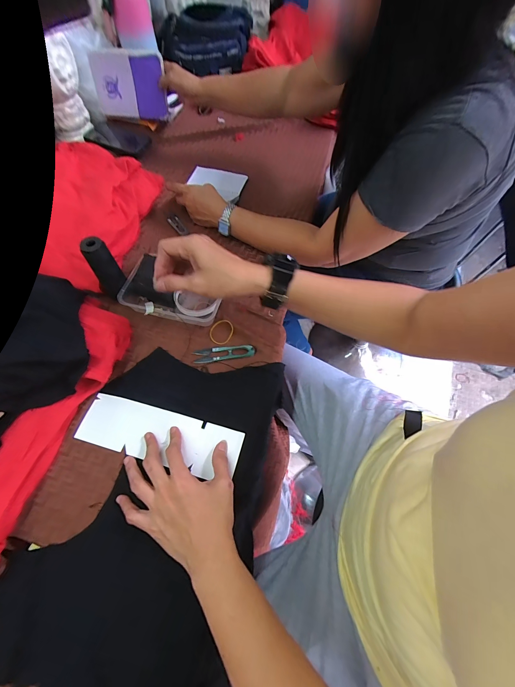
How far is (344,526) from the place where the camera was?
41.3 centimetres

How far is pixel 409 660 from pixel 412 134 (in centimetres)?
56.6

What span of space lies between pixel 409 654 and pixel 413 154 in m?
0.535

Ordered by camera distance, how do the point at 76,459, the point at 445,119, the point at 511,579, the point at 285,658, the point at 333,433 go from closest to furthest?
the point at 511,579
the point at 285,658
the point at 445,119
the point at 76,459
the point at 333,433

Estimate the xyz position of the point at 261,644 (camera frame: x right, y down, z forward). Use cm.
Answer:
(0.4, 25.3, 24.0)

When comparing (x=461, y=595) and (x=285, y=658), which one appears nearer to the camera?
(x=461, y=595)

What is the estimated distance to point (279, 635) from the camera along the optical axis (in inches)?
9.86

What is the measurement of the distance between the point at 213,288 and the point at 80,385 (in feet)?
0.800

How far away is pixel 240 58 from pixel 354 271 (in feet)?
2.537

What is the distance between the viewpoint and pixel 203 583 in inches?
10.92

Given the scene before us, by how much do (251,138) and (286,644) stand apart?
980 mm

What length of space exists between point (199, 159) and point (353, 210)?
51.2cm

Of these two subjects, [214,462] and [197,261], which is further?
[214,462]

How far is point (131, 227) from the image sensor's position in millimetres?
572

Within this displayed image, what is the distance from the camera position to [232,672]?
23.7cm

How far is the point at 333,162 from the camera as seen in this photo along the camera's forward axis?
1.939 ft

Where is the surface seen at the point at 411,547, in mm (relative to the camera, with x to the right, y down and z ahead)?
(153, 202, 282)

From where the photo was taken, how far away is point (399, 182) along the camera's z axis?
0.374 m

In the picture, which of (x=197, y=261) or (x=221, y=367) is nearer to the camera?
(x=197, y=261)

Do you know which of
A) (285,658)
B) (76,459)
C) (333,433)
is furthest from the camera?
(333,433)

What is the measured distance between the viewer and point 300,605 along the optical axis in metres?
0.401

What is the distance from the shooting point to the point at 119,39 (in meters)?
0.745

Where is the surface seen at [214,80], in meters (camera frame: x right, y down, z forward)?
(-0.100, -0.609, 0.658)
